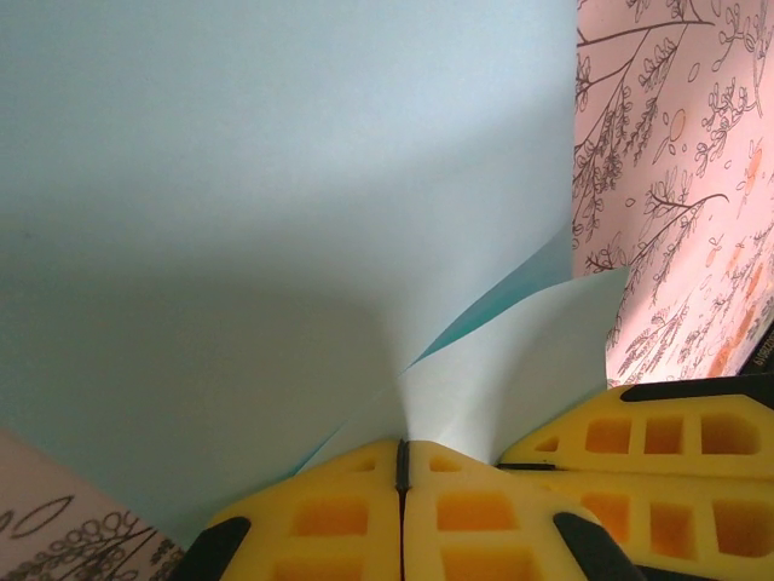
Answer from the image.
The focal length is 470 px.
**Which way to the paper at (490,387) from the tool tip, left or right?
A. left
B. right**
B.

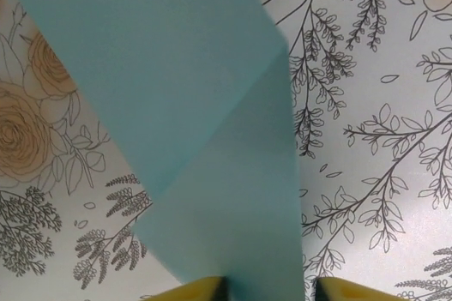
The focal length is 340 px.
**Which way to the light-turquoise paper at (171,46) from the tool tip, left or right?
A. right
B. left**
B.

